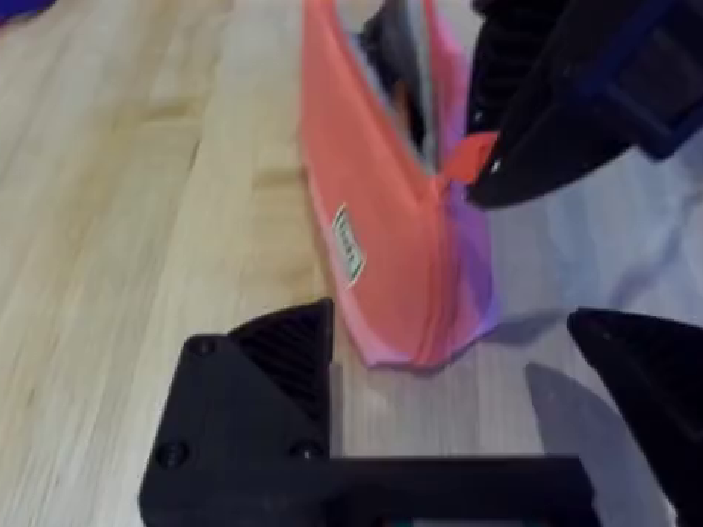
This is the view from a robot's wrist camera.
Question: Could you estimate how far the light wooden plank table seen at (95, 295) is from the camera?
A: 159 mm
B: 225 mm
C: 318 mm
D: 113 mm
Answer: C

Question: Can you tell how far the spot at (459, 324) is from the camera?
A: 523 mm
B: 251 mm
C: 121 mm
Answer: B

Question: Which is closer to where the photo was taken from, the spot at (100, 58) or the spot at (540, 134)?
A: the spot at (540, 134)
B: the spot at (100, 58)
Answer: A

Question: nearer the camera? the spot at (652, 165) or the spot at (547, 339)
A: the spot at (652, 165)
B: the spot at (547, 339)
Answer: B

Question: Tell me if the spot at (442, 267) is farther away than the spot at (161, 281).
A: No
B: Yes
Answer: A

Question: In the actual world, the light wooden plank table seen at (95, 295) is how far from the spot at (459, 324)?
A: 1956 mm
B: 214 mm
C: 936 mm
D: 448 mm
Answer: B

Question: Work out how far the spot at (442, 267) is from the spot at (547, 339).
A: 95 mm
B: 141 mm
C: 314 mm
D: 211 mm
Answer: A

